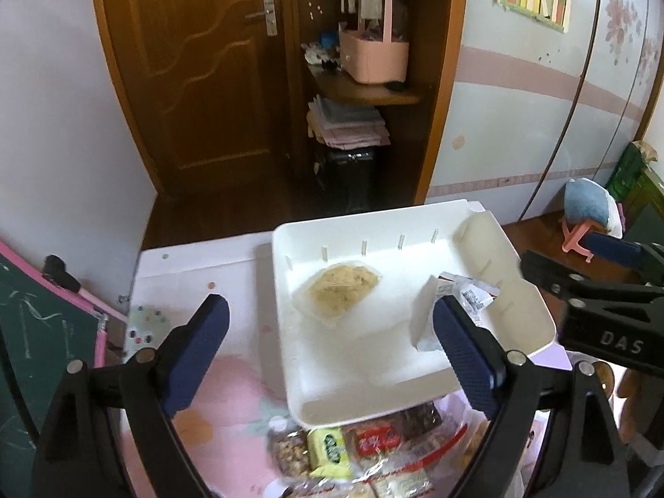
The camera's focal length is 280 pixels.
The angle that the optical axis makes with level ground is 54 degrees.
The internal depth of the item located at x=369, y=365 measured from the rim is 8 centimeters.
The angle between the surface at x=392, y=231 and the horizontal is 86 degrees.
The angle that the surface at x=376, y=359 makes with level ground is 9 degrees.
